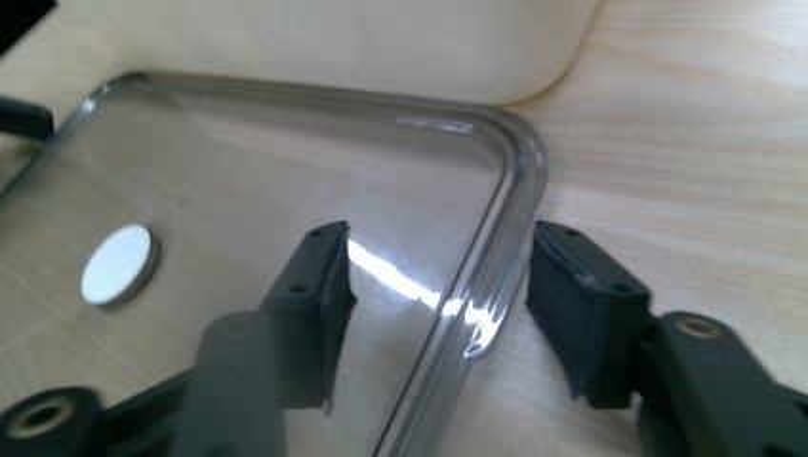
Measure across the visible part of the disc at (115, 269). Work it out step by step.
Real span ≈ 3.6 cm
Edges: (85, 300), (153, 233)
Span in pixels = √((153 − 85)² + (300 − 233)²) = 95 px
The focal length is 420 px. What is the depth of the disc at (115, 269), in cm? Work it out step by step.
Distance from the camera = focal length × real span ÷ span in pixels = 420 × 3.6 ÷ 95 = 15.9 cm
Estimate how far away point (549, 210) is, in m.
0.120
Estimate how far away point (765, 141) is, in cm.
10.8
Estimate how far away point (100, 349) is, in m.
0.156
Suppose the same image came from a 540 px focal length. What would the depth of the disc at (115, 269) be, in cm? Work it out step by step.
Distance from the camera = focal length × real span ÷ span in pixels = 540 × 3.6 ÷ 95 = 20.5 cm
